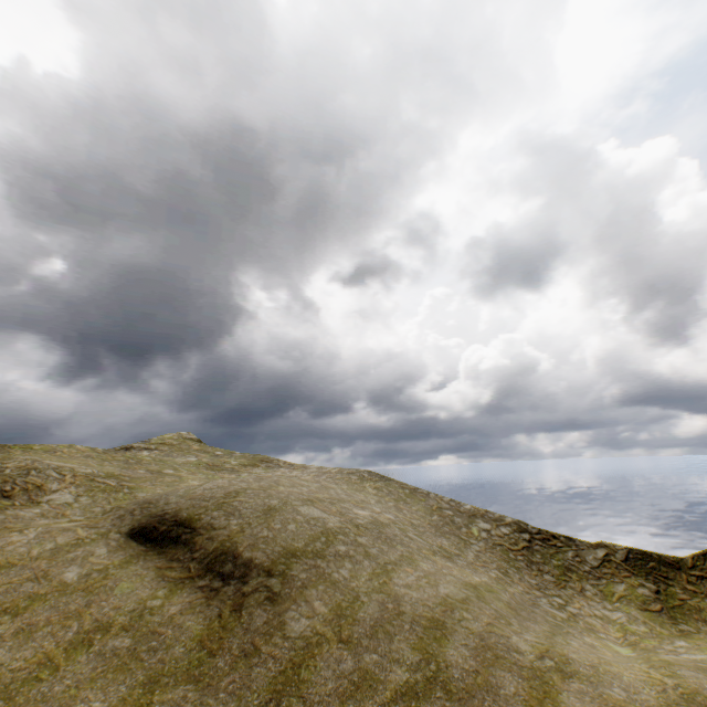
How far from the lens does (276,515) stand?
691 inches

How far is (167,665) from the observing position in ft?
33.2

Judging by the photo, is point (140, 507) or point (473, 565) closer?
point (140, 507)

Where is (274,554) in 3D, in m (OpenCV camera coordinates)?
(-3.31, 8.41, 14.82)

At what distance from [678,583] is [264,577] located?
28071 mm

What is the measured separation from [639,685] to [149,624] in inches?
588

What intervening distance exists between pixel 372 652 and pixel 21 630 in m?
10.7

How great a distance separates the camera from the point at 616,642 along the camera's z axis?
746 inches

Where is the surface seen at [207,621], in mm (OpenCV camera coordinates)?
(-4791, 8768, 11570)

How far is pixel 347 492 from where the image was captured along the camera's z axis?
2869 cm

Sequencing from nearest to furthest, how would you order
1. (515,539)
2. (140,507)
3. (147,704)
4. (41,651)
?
(147,704), (41,651), (140,507), (515,539)

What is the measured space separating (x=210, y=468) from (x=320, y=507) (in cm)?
2102

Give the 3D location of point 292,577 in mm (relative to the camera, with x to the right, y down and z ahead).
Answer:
(-2344, 8553, 13516)

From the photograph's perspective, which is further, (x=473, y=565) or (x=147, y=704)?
(x=473, y=565)

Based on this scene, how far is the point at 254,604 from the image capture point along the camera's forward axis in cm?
1223

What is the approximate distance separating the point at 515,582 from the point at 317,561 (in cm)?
1531

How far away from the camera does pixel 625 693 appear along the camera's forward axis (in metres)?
9.85

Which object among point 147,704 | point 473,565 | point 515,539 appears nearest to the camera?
point 147,704

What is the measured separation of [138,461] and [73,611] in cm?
2320

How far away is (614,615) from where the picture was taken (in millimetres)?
21516

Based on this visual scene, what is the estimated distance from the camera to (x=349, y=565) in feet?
49.8

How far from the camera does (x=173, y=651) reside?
10.6 m
